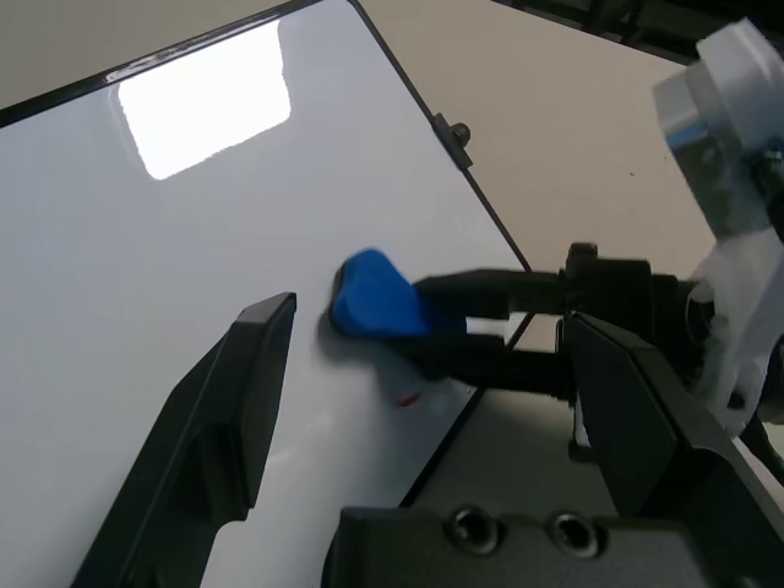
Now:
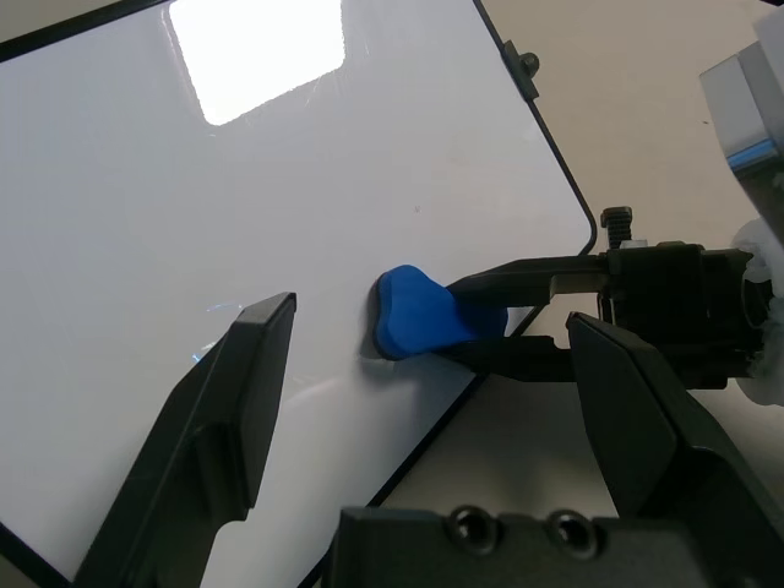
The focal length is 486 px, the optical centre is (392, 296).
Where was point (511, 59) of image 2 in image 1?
[442, 130]
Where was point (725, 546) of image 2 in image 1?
on the gripper
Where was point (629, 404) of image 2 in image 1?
on the gripper
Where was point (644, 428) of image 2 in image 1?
on the gripper
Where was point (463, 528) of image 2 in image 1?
on the gripper
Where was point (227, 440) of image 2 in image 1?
on the gripper
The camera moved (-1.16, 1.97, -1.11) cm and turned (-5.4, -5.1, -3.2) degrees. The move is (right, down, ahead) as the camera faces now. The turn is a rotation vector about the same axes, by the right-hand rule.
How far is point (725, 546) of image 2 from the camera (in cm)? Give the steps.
Same point in image 1: it moves with the camera, so can't triangulate
Depth by eye ≈ 7.4 cm
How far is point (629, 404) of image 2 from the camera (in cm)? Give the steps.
Same point in image 1: it moves with the camera, so can't triangulate
Depth by eye ≈ 9.4 cm
